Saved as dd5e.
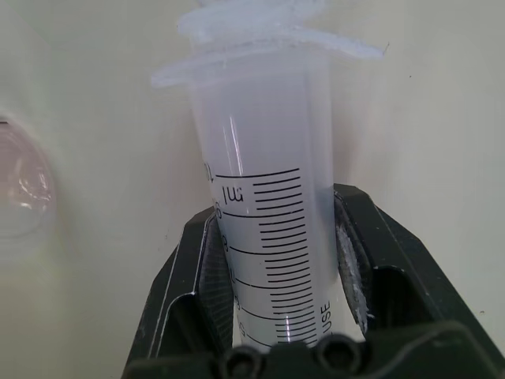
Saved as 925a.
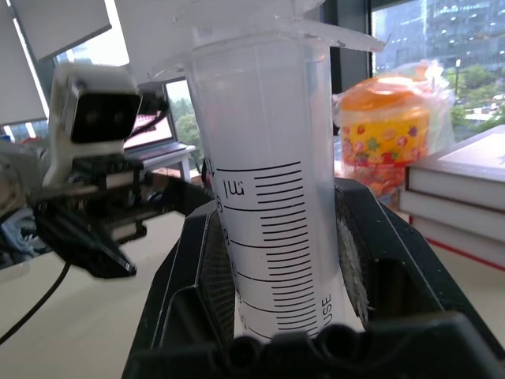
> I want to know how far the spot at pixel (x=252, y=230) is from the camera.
77 mm
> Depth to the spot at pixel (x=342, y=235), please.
82 mm
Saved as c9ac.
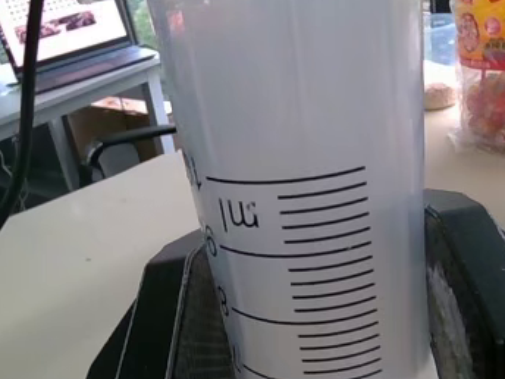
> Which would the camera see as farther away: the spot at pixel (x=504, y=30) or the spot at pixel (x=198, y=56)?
the spot at pixel (x=504, y=30)
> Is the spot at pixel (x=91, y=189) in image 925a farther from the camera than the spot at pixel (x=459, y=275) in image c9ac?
yep
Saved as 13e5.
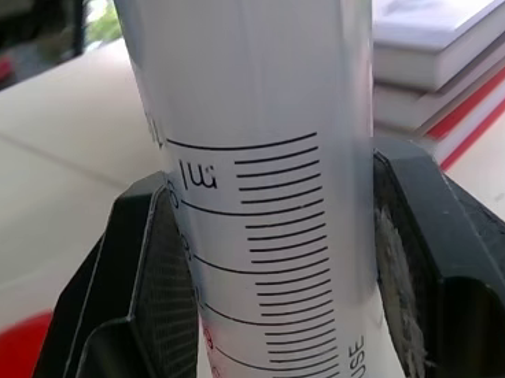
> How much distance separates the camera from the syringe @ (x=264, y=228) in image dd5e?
77 mm
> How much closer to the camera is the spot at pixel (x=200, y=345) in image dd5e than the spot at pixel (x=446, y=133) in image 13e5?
325 mm
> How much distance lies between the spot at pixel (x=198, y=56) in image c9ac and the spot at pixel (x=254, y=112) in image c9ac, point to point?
10 mm
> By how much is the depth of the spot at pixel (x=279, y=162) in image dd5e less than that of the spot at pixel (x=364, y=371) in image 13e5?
29 mm
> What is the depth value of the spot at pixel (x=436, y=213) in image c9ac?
80 mm
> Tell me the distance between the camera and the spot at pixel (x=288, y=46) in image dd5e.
68 mm
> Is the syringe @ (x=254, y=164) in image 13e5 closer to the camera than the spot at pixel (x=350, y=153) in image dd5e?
yep
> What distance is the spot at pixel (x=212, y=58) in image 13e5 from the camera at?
71 mm
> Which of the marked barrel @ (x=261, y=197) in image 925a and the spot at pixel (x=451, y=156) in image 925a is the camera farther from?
the spot at pixel (x=451, y=156) in image 925a
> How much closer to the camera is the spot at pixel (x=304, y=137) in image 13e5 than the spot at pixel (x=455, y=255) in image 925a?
280 mm
